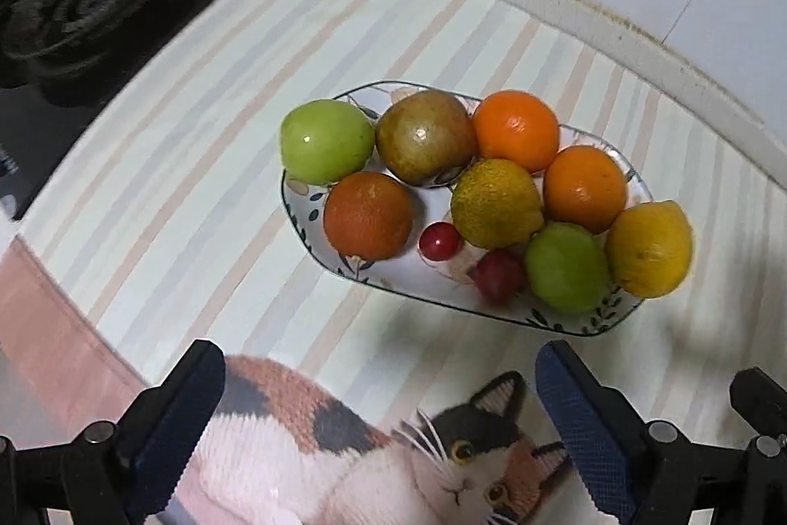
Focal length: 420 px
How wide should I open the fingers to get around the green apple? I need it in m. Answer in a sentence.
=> The width across the green apple works out to 0.06 meters.
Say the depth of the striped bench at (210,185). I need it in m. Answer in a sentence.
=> The camera sees the striped bench at a depth of 0.31 meters.
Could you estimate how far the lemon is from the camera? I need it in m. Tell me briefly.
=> The lemon lies at roughly 0.22 meters from the camera.
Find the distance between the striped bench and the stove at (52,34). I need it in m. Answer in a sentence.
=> The straight-line distance between the striped bench and the stove is 0.33 meters.
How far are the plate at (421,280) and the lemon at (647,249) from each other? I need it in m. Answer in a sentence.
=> The segment joining the plate and the lemon has a length of 0.14 meters.
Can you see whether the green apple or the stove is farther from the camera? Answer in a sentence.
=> Between the green apple and the stove, the object deeper in the scene is the stove.
